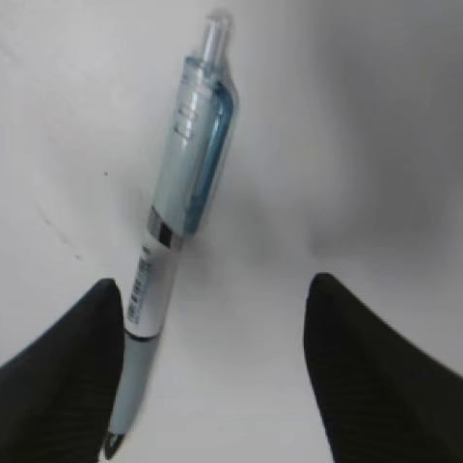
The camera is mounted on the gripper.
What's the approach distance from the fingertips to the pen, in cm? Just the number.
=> 2.0
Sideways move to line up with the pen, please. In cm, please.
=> 0.3 to the left
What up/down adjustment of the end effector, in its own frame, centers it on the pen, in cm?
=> 4.4 up
